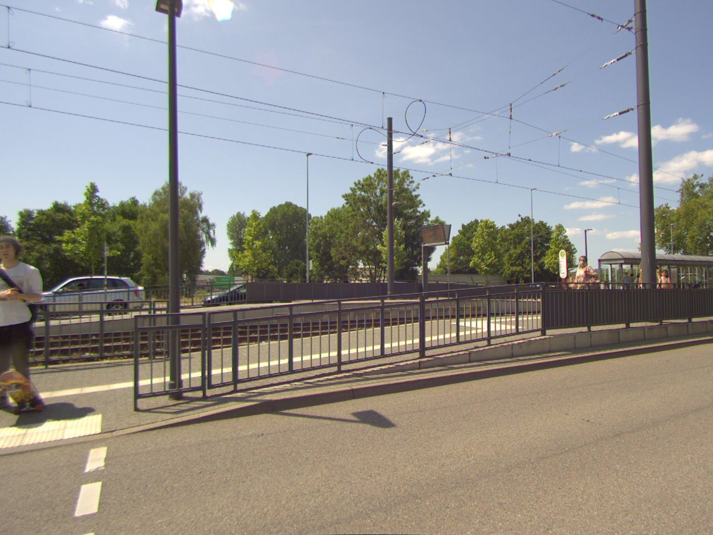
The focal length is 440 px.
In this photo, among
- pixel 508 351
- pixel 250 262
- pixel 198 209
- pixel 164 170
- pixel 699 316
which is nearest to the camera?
pixel 164 170

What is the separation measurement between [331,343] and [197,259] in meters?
56.4

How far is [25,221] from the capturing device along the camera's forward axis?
51.3 m

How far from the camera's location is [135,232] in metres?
58.6

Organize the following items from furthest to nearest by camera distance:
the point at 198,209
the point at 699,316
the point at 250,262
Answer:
the point at 198,209, the point at 250,262, the point at 699,316

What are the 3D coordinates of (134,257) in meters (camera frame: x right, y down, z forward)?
(-27.93, -1.28, 56.50)

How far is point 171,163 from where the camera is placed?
16.8 feet

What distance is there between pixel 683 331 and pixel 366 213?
160 ft

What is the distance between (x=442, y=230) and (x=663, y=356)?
45.2ft

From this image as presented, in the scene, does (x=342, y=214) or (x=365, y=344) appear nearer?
(x=365, y=344)

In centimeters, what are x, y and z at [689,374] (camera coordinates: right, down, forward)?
(497, 154, 635)

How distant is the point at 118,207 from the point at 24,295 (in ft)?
238

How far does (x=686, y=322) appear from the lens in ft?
34.7

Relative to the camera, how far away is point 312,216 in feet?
220

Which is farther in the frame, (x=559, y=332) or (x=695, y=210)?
(x=695, y=210)

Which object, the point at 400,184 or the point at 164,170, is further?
the point at 400,184

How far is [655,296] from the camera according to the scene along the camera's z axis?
1015cm

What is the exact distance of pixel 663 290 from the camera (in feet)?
33.9

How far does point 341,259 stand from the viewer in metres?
59.1

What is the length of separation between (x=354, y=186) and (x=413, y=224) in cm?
968

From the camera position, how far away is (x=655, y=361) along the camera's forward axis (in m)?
7.26

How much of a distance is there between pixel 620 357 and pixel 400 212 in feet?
168

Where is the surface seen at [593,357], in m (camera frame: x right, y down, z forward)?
(4.17, 1.52, 7.56)
